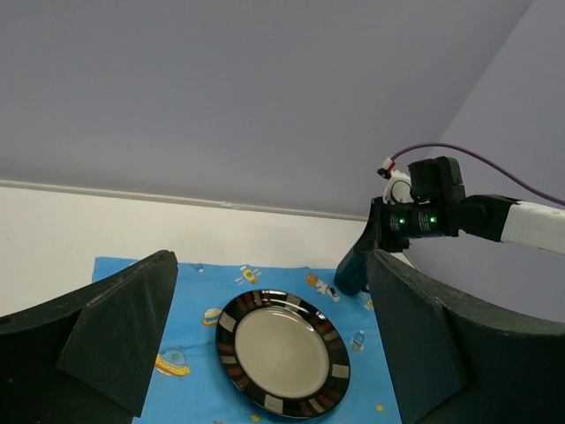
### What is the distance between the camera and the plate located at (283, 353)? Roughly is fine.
About 21 inches.

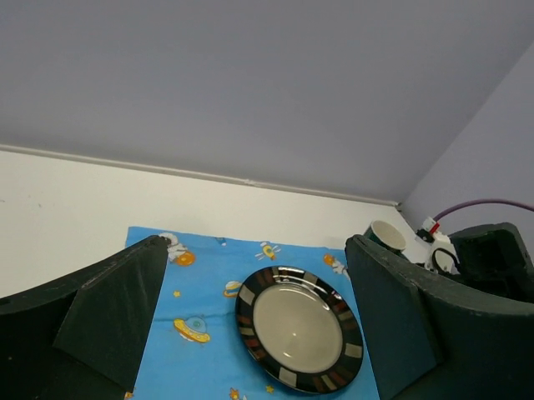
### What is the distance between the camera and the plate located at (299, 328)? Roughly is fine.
About 21 inches.

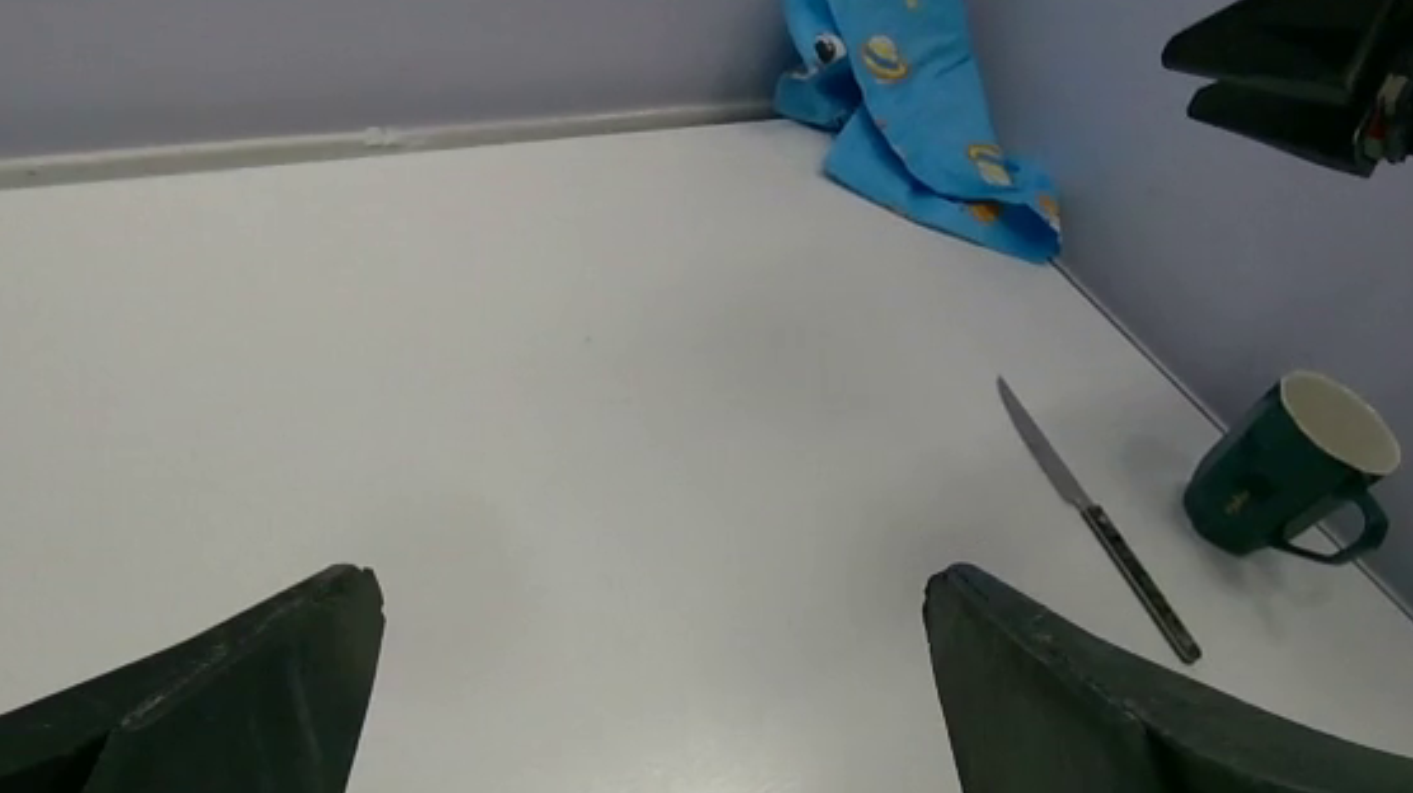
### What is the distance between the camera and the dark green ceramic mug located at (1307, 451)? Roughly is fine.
About 23 inches.

